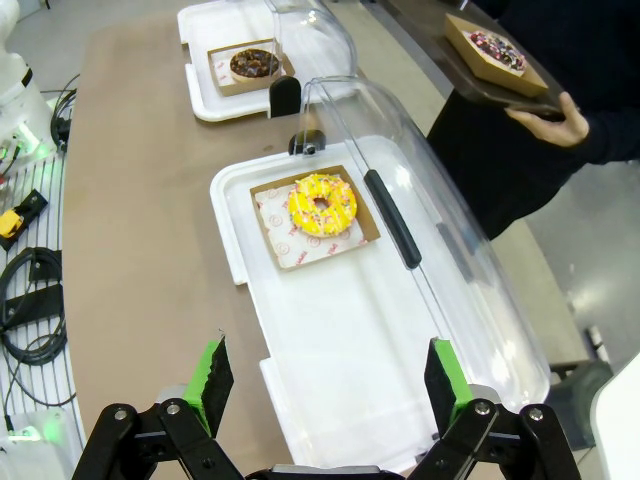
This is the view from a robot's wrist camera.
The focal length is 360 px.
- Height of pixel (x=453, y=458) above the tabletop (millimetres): 360
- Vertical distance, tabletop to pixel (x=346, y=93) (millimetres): 174
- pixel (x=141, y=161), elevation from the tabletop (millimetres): 0
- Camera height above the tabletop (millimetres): 445
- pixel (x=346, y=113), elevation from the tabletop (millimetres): 174
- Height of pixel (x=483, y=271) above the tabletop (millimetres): 170
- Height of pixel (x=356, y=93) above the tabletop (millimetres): 171
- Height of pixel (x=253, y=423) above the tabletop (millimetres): 0
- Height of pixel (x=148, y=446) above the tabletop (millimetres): 332
